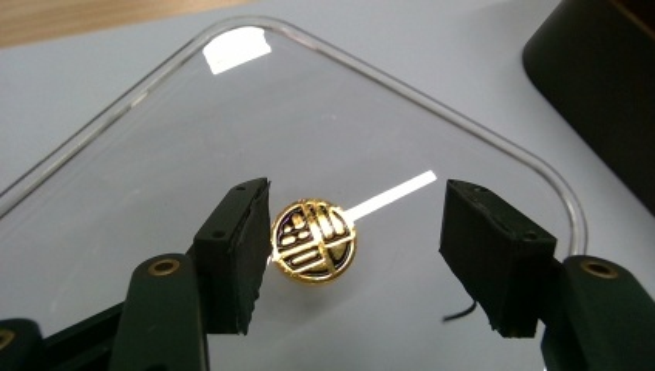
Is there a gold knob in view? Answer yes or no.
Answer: Yes.
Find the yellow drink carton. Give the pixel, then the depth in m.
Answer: Not visible.
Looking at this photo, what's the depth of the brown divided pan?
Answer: No brown divided pan in this image.
